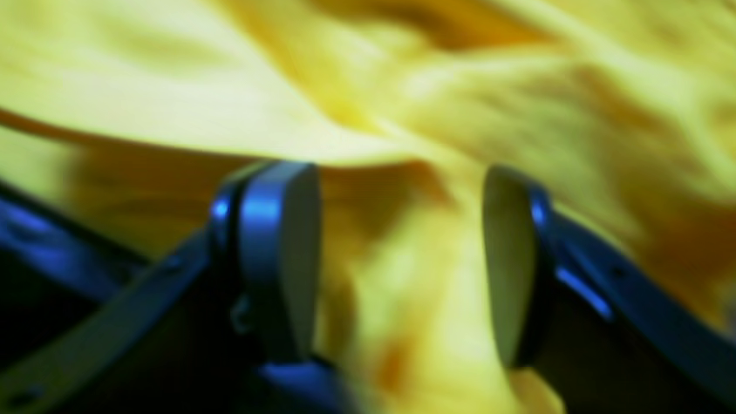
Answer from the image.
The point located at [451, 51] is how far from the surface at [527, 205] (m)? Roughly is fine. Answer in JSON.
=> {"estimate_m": 0.07}
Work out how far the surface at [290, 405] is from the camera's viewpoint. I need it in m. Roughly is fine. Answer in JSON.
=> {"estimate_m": 0.14}
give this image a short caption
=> gripper by wrinkled yellow cloth
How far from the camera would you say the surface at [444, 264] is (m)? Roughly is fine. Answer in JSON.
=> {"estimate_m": 0.13}
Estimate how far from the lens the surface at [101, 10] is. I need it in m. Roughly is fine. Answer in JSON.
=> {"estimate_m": 0.15}
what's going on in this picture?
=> a blurry close-up shows two dark gripper fingers, apart from each other, in front of crumpled yellow cloth.
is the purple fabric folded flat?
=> no, it's yellow and rumpled
